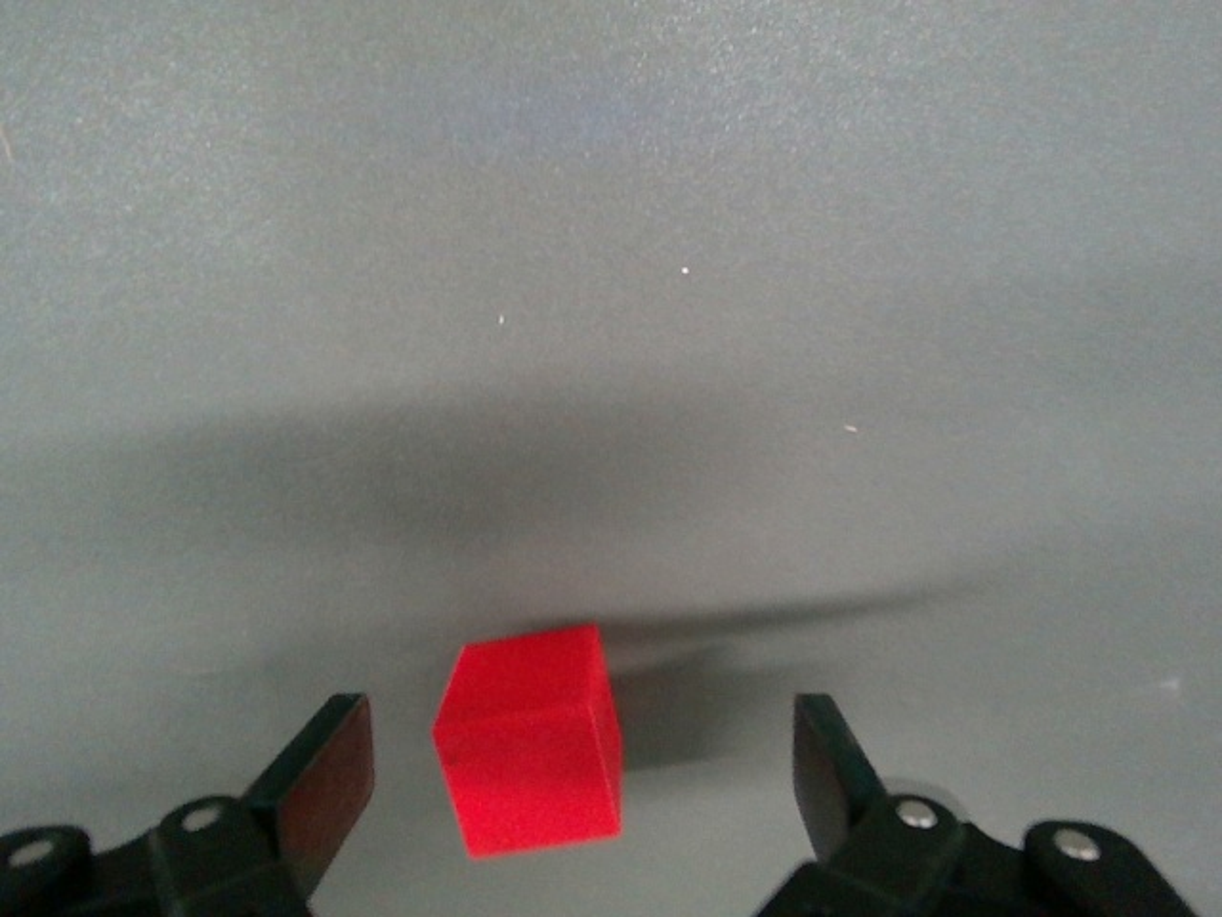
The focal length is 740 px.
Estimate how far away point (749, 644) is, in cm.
18.5
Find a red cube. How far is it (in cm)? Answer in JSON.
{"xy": [529, 740], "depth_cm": 14.4}
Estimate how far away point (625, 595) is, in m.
0.181
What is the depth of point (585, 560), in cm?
17.9
